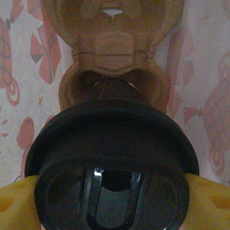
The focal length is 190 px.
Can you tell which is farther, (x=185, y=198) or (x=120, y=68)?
(x=120, y=68)

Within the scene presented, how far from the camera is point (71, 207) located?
0.253ft

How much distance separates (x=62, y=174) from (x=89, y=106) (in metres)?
0.030

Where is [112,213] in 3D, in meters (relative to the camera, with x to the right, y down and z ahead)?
(-0.001, 0.042, 0.080)

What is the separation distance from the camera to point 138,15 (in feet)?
0.465

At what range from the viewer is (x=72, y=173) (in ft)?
0.239

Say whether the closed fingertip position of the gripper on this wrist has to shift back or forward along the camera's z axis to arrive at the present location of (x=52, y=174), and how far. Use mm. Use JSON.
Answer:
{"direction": "back", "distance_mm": 26}

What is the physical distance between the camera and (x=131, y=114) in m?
0.078

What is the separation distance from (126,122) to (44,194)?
0.142 feet

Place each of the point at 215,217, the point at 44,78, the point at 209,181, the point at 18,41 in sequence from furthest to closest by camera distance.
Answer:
the point at 44,78 > the point at 18,41 > the point at 209,181 > the point at 215,217

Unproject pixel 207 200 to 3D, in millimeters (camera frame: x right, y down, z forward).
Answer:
(33, 31, 68)

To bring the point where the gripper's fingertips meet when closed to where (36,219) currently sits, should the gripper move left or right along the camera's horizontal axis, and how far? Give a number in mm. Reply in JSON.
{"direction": "left", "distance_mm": 33}

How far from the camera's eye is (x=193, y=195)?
7.6 centimetres

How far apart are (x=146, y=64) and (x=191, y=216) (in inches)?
4.18

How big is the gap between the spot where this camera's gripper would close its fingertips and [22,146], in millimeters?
64

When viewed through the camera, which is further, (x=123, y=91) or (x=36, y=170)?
(x=123, y=91)

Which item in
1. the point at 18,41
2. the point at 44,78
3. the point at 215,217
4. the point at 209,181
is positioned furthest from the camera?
the point at 44,78

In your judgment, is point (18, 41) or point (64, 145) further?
point (18, 41)

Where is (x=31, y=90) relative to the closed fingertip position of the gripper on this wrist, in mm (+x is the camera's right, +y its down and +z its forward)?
(-55, -52, 33)

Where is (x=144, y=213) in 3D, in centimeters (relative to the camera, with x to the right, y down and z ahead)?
(1.3, 4.3, 8.1)

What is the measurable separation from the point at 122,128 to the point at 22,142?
7.5 cm

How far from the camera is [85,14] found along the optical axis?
0.458 feet

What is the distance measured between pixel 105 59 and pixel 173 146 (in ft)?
0.293

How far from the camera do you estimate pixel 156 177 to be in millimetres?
73

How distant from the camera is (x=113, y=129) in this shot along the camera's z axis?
0.076m

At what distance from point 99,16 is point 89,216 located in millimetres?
137

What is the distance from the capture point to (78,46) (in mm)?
142
